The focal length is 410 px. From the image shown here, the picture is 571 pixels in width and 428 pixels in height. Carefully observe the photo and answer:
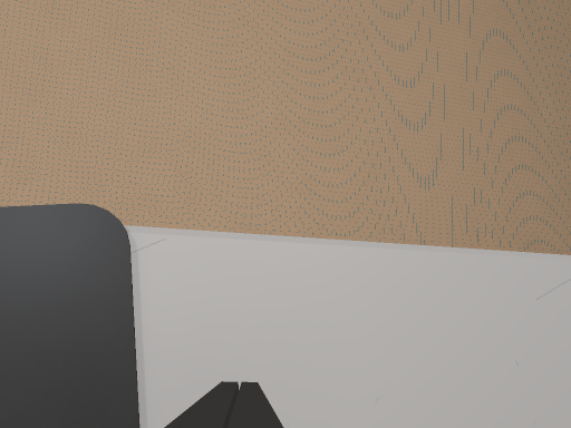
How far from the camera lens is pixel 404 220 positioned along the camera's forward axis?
86.7 centimetres

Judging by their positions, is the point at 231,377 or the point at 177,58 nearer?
the point at 231,377

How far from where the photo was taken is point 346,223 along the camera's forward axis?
0.832 m

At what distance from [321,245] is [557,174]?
1.082 metres

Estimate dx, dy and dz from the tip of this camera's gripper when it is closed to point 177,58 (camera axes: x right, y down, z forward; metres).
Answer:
(-0.193, -0.345, 0.672)

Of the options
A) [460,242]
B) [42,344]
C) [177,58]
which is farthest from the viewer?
[460,242]

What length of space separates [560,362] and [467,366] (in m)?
0.039

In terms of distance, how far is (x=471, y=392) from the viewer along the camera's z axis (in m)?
0.137

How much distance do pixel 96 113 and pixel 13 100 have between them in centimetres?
13.0

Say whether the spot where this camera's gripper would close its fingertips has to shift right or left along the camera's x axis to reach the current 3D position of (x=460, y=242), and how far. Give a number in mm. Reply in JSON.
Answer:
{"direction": "right", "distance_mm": 395}

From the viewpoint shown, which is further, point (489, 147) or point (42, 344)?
point (489, 147)

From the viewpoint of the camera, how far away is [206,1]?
80.2cm

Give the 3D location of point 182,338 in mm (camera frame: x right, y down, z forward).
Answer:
(-29, 35, 114)

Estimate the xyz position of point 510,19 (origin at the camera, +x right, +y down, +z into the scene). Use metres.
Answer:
(0.550, -0.476, 1.001)

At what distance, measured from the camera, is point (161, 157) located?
0.749 metres

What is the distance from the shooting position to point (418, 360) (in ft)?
0.435

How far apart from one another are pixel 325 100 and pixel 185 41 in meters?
0.296

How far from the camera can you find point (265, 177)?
797 millimetres

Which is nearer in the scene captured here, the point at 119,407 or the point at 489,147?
the point at 119,407

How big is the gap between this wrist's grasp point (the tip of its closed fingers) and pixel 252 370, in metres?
0.015

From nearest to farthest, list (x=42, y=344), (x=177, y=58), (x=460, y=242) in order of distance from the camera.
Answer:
(x=42, y=344) → (x=177, y=58) → (x=460, y=242)

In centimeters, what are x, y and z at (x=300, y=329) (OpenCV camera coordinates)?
(0.5, 3.5, 12.3)

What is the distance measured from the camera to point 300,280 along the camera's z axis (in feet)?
0.410

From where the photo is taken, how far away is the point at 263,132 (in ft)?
2.643

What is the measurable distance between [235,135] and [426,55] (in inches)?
19.03

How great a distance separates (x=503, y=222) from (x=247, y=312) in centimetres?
96.0
